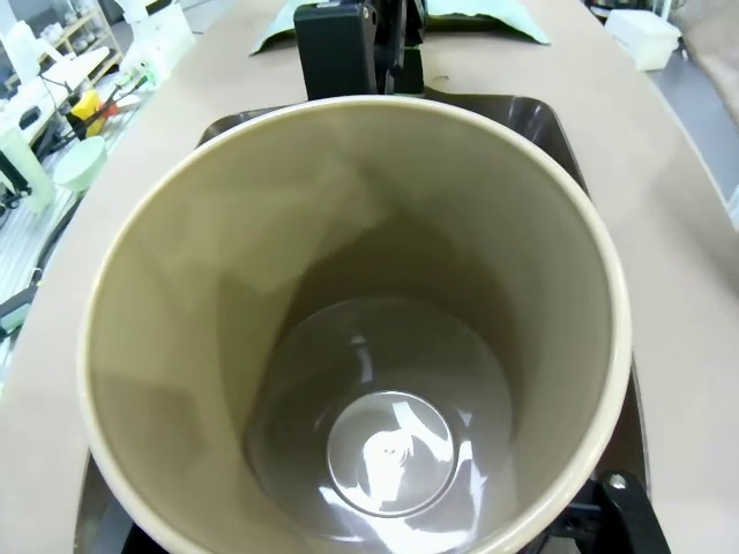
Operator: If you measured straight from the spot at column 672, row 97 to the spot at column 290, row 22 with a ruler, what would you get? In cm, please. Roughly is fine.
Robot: Approx. 232cm.
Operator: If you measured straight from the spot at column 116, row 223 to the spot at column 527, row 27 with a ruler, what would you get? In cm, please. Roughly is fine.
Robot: Approx. 49cm.
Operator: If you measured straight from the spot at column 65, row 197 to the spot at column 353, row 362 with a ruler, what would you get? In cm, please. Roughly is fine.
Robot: Approx. 73cm.
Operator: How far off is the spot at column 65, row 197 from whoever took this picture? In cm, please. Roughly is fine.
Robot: Approx. 60cm.
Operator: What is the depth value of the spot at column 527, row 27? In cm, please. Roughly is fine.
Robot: Approx. 41cm.
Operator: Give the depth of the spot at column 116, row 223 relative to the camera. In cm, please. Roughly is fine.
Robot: Approx. 32cm.
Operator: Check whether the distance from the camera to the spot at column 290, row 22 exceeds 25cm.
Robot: Yes.
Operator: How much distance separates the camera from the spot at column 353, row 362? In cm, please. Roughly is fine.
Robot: Approx. 16cm.
